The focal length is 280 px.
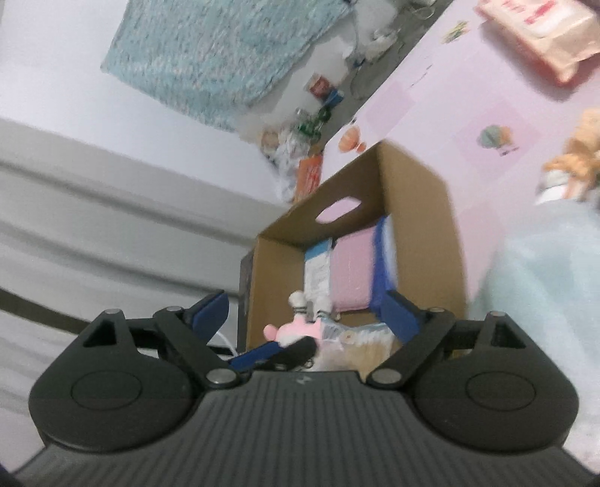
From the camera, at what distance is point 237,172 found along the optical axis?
170.5cm

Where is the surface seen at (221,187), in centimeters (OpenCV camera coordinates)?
(-49.8, -31.6, 158.2)

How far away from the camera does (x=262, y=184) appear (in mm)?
1756

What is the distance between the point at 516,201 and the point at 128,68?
2146 millimetres

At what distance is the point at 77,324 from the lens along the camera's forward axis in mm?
1095

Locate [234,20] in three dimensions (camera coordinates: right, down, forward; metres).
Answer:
(-0.415, -1.289, 1.225)

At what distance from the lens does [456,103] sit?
12.10 inches

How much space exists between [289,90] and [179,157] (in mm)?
809

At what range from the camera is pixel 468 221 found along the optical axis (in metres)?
0.270

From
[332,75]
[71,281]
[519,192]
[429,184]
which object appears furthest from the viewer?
[332,75]

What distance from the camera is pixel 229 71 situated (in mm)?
1512

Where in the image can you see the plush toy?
[296, 330]

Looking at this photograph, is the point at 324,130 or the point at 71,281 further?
the point at 324,130

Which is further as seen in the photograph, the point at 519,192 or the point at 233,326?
the point at 233,326

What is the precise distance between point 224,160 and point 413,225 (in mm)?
1676

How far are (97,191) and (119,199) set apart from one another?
0.549ft

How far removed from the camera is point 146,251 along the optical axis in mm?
1454
